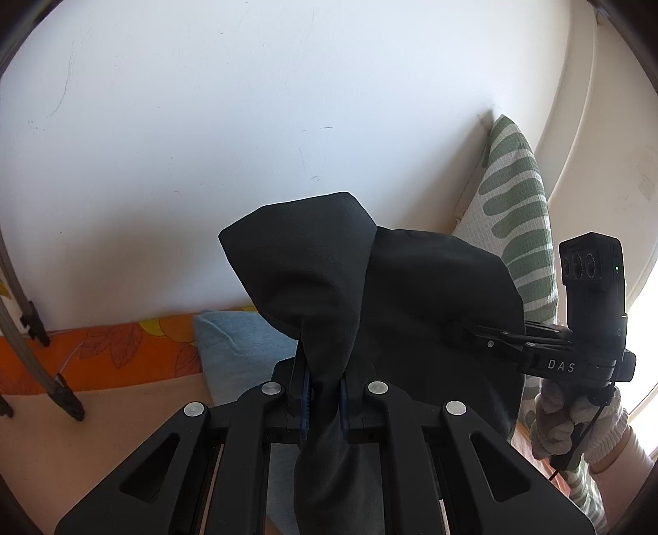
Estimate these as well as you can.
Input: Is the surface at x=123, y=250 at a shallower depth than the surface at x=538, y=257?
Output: Yes.
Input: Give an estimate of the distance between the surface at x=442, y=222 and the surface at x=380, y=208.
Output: 17.1 centimetres.
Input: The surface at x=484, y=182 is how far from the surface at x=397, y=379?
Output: 37.2 centimetres.
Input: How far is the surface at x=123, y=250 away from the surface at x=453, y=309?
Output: 26.6 centimetres.
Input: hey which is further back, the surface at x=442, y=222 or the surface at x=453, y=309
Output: The surface at x=442, y=222.
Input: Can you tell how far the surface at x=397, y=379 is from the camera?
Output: 15.8 centimetres.
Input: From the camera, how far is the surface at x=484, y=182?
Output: 34.9 centimetres.
